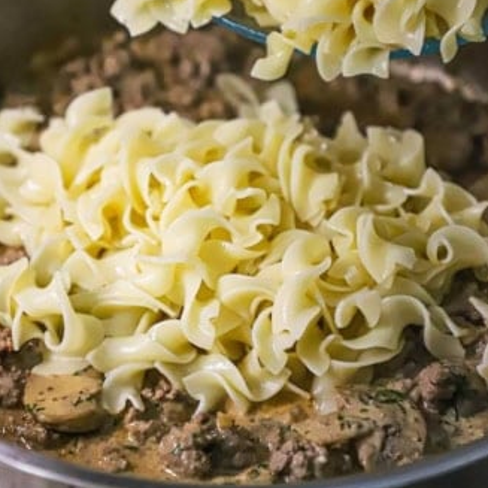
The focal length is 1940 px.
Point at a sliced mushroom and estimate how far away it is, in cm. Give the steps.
Location: (66, 402)
Endpoints: (24, 391), (106, 414)
Apparent size = √((106 - 24)² + (414 - 391)²) = 85 px
Actual size ≈ 3.2 cm
Distance = focal length · actual size / apparent size = 1940 · 3.2 / 85 = 73.0 cm
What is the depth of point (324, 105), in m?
0.886
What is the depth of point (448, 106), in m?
0.877
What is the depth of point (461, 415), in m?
0.728
